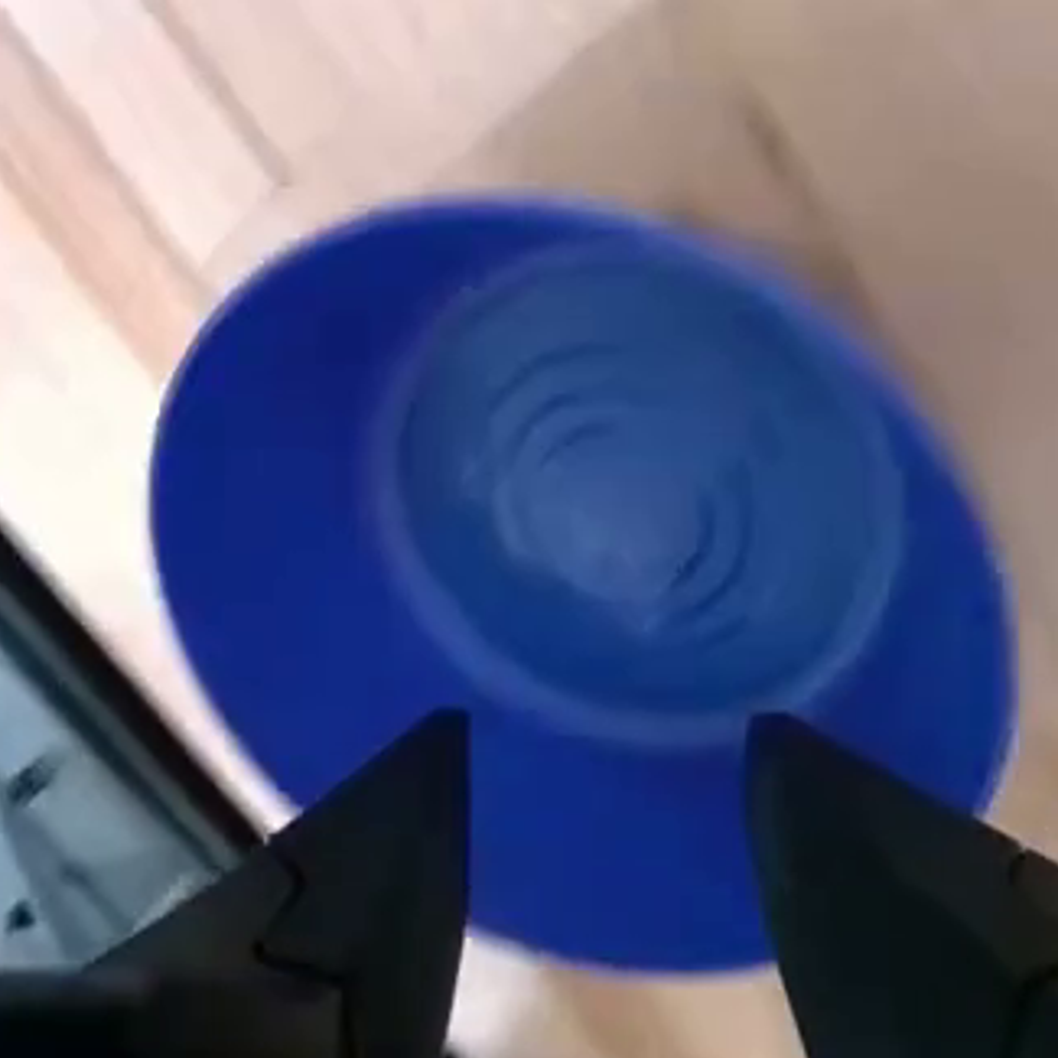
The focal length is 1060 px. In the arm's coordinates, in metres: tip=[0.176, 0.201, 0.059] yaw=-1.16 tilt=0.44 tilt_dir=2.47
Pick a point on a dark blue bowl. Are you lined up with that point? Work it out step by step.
Dark blue bowl: at (558, 489)
Spot straight below the gripper: (756, 507)
Offset right in the image ≈ -0.030 m
Offset up in the image ≈ -0.002 m
Image right, in the arm's axes = (cos(yaw), sin(yaw)) = (cos(-1.16), sin(-1.16)) = (0.399, -0.917)
Image up, in the arm's axes = (-sin(yaw), cos(yaw)) = (0.917, 0.399)
Move = offset right × image right + offset up × image up = -0.030 × (0.399, -0.917) + (-0.002) × (0.917, 0.399) = (-0.014, 0.027) m
Target = tip + move = (0.176, 0.201) + (-0.014, 0.027) = (0.162, 0.228) m
Length of the move = √((-0.014)² + 0.027²) = 0.030 m
Lined up (within 0.02 m)? 0.030 ≥ 0.02, so no
